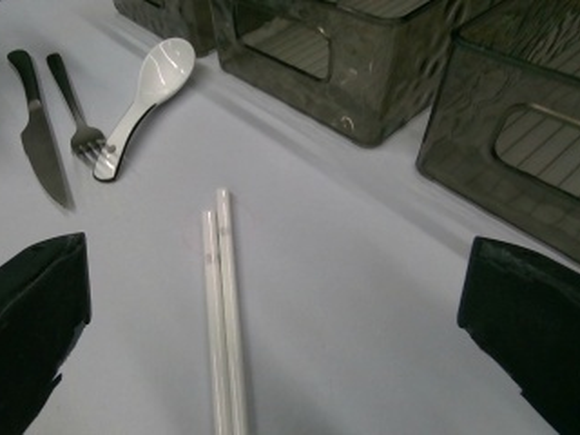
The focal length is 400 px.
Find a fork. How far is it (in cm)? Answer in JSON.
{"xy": [87, 140], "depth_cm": 27.3}
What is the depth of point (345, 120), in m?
0.23
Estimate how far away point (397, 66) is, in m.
0.20
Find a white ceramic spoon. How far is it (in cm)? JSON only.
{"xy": [167, 64], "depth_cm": 30.1}
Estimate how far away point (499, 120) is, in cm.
16.5
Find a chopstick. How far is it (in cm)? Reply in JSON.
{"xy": [229, 399], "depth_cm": 15.7}
